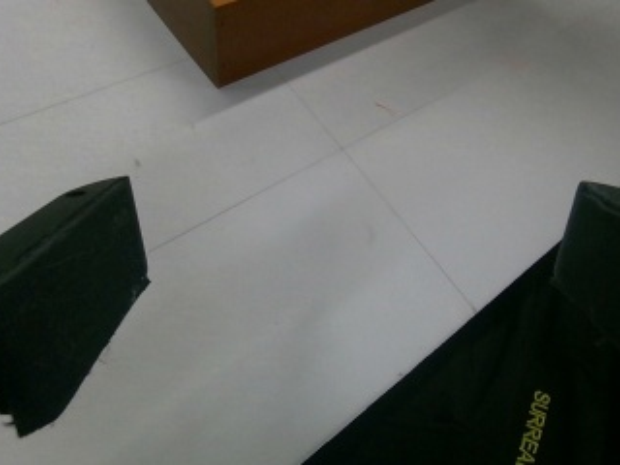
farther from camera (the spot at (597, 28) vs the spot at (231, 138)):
spot at (597, 28)
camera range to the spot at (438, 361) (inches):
7.3
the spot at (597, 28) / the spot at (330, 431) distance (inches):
13.7
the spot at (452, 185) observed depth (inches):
9.0
